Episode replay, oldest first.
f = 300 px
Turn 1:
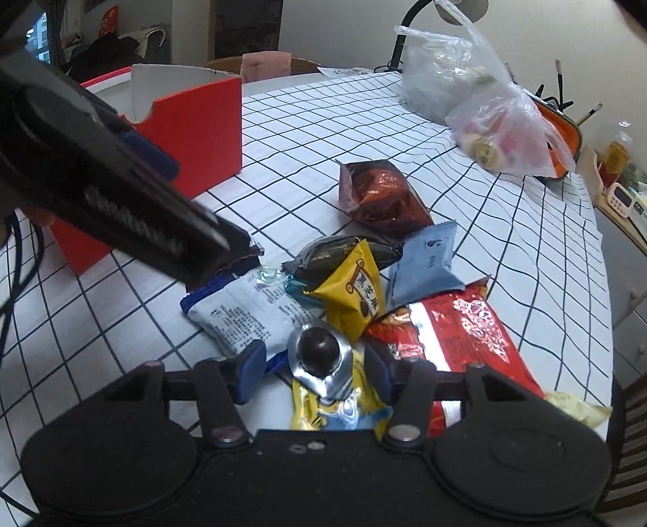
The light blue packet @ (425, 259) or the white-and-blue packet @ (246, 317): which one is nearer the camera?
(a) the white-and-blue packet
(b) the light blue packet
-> (a)
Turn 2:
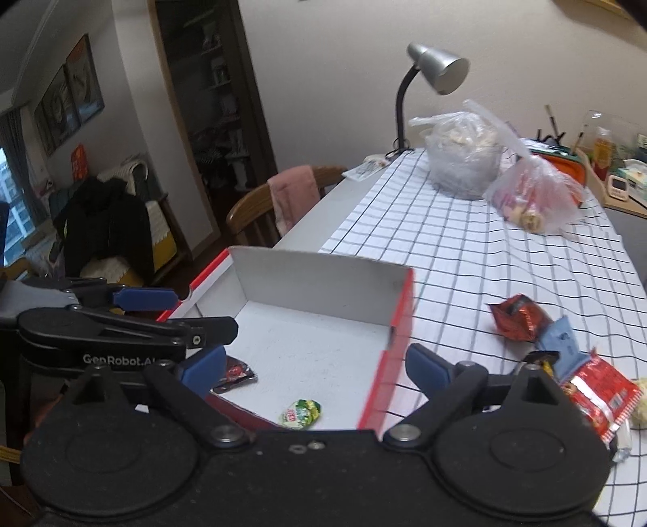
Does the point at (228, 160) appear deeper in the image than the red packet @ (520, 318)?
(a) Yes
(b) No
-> (a)
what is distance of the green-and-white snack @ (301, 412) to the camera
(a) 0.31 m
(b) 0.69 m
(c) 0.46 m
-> (a)
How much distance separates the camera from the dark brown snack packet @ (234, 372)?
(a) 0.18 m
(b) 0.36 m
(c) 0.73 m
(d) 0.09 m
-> (b)
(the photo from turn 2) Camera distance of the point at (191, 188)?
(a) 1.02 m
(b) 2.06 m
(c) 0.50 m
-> (b)
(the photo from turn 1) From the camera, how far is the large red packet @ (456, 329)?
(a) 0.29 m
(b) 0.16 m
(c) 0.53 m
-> (b)
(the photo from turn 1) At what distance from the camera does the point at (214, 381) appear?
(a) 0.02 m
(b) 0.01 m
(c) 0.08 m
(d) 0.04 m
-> (c)
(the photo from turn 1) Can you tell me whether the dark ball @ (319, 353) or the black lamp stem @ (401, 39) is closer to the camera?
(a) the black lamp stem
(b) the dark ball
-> (b)
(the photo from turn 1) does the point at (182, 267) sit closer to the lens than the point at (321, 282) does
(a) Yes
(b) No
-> (a)
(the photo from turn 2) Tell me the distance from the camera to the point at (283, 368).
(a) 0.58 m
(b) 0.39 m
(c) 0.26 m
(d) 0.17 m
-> (b)
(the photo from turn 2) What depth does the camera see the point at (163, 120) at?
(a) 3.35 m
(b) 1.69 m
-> (b)
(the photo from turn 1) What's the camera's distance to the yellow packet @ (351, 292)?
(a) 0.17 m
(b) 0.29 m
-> (a)
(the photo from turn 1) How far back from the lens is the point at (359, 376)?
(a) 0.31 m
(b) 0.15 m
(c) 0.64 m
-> (b)
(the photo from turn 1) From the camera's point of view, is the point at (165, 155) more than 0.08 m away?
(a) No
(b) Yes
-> (b)
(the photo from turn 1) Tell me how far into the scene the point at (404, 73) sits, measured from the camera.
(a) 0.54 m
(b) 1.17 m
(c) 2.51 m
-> (a)
